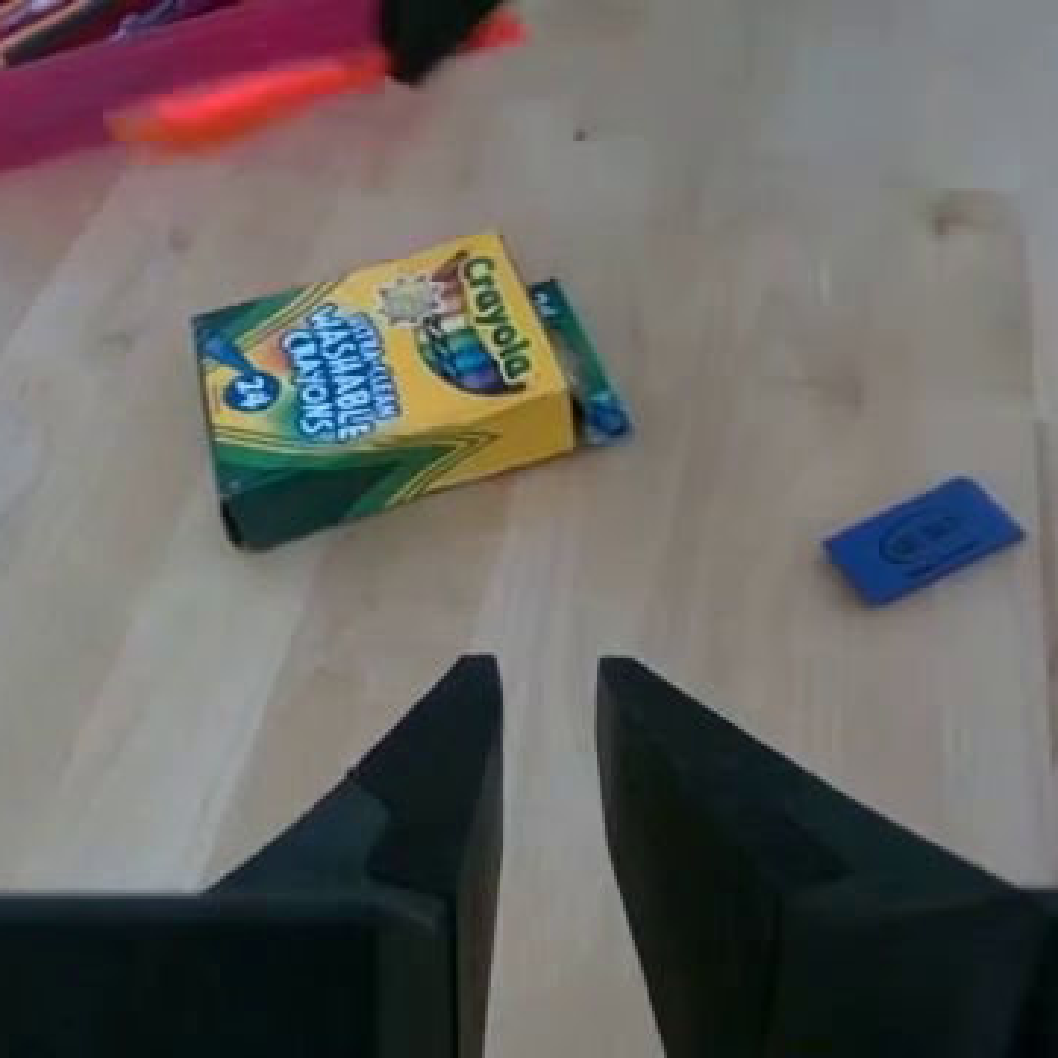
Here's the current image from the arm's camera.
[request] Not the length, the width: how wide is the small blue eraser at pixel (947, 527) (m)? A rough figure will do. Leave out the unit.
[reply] 0.02
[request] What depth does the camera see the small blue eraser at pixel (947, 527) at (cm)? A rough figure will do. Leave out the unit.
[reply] 24
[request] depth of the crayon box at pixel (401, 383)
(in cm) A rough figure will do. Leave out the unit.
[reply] 26
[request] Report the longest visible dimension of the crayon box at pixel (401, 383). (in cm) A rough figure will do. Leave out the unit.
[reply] 12
